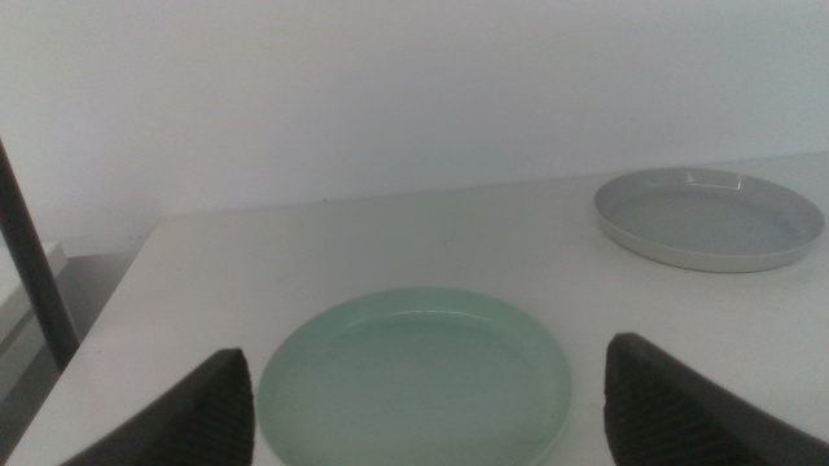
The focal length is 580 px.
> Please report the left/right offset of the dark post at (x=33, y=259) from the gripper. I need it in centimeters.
With respect to the gripper tips, the lateral displacement of the dark post at (x=33, y=259) is 26.7cm to the left.
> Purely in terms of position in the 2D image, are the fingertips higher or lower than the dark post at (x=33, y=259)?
The fingertips are lower in the 2D image.
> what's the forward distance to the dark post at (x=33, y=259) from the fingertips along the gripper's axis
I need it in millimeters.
The gripper's remaining advance to be level with the dark post at (x=33, y=259) is 276mm.
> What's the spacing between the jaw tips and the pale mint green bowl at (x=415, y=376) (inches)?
The distance separating the pale mint green bowl at (x=415, y=376) from the fingertips is 10.5in.
